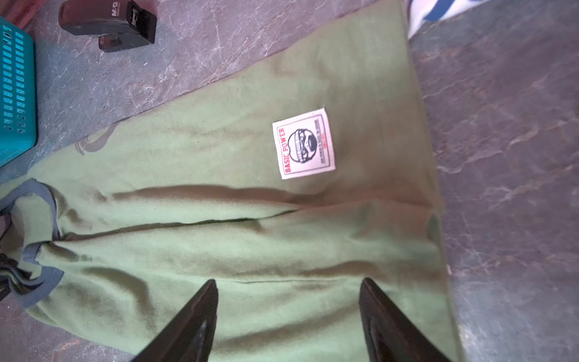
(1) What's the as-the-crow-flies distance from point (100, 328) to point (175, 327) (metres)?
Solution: The 3D distance between point (100, 328) and point (175, 327) comes to 0.259 m.
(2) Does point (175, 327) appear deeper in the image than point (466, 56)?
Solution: No
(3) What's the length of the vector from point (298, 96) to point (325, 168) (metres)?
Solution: Point (325, 168) lies at a distance from point (298, 96) of about 0.053 m.
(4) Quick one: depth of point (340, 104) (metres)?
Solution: As far as I can tell, point (340, 104) is 0.139 m from the camera.
